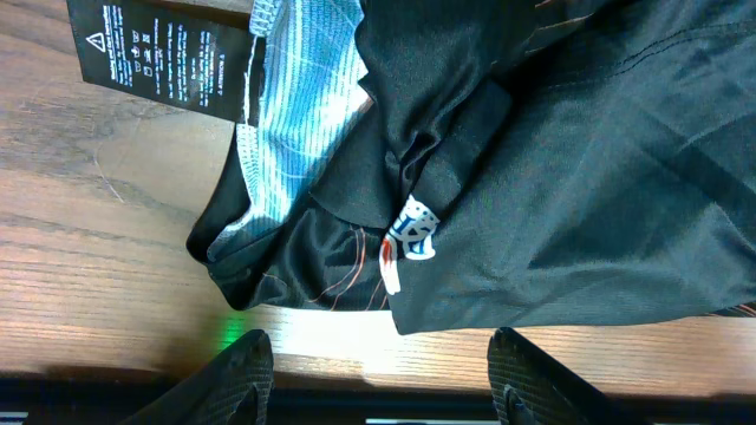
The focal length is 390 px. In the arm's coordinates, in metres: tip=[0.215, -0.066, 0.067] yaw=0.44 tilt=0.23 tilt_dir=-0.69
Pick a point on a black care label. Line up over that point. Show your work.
Black care label: at (167, 57)
Spot straight below the gripper: (361, 191)
Error right in the picture ≈ -0.061 m
Error up in the picture ≈ 0.049 m
Picture right, in the arm's axes = (cos(yaw), sin(yaw)) = (cos(0.44), sin(0.44)) = (0.905, 0.426)
Picture up, in the arm's axes = (-sin(yaw), cos(yaw)) = (-0.426, 0.905)
Move = error right × picture right + error up × picture up = -0.061 × (0.905, 0.426) + 0.049 × (-0.426, 0.905) = (-0.076, 0.018) m
Goal = tip + move = (0.215, -0.066) + (-0.076, 0.018) = (0.139, -0.048) m
Distance to move = √((-0.076)² + 0.018²) = 0.078 m
Lined up to begin with (within 0.02 m)? 0.078 ≥ 0.02, so no
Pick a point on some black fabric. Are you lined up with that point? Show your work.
Black fabric: at (573, 151)
Spot straight below the gripper: (361, 191)
Error right in the picture ≈ 0.074 m
Error up in the picture ≈ 0.021 m
Picture right, in the arm's axes = (cos(yaw), sin(yaw)) = (cos(0.44), sin(0.44)) = (0.905, 0.426)
Picture up, in the arm's axes = (-sin(yaw), cos(yaw)) = (-0.426, 0.905)
Move = error right × picture right + error up × picture up = 0.074 × (0.905, 0.426) + 0.021 × (-0.426, 0.905) = (0.058, 0.051) m
Goal = tip + move = (0.215, -0.066) + (0.058, 0.051) = (0.273, -0.015) m
Distance to move = √(0.058² + 0.051²) = 0.077 m
Lined up (within 0.02 m)? 0.077 ≥ 0.02, so no
